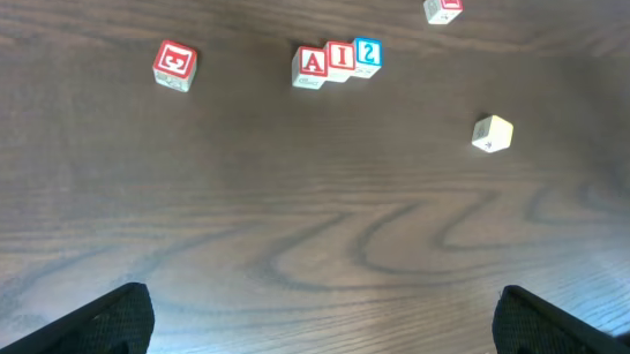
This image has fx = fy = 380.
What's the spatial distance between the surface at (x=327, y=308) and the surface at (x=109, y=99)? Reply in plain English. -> I get 27.7 cm.
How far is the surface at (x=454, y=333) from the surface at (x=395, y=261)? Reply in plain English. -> Best guess: 10.2 cm.
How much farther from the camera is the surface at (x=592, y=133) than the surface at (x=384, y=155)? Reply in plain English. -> 10.3 cm, approximately.
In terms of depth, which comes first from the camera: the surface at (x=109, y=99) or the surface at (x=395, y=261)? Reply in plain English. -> The surface at (x=109, y=99).
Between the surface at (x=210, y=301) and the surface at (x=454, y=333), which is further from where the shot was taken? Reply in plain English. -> Looks like the surface at (x=454, y=333).
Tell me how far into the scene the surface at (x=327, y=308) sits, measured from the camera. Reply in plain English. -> It's 36.0 cm away.
